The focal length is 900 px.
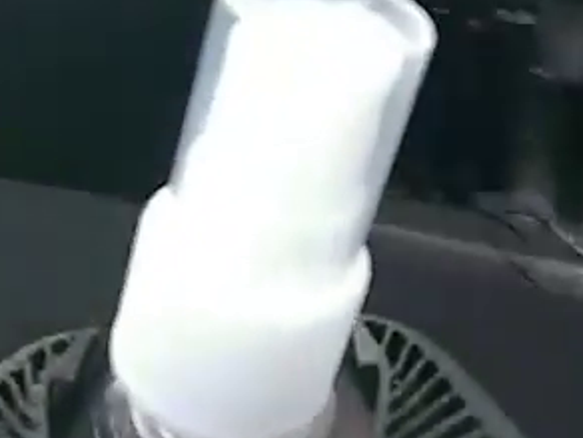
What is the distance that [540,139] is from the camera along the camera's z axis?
1747 mm

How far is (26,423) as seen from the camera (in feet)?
0.338

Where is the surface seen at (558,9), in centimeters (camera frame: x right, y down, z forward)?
(46.5, -36.6, 158.7)

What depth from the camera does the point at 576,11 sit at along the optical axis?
1.585 meters

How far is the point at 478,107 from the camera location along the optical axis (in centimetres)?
170.8

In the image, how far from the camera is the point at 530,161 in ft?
5.730

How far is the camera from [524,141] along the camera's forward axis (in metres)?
1.751

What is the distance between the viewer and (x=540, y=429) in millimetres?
346

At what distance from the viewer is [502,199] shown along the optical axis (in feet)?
5.478

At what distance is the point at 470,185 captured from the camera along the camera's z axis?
171.0 cm
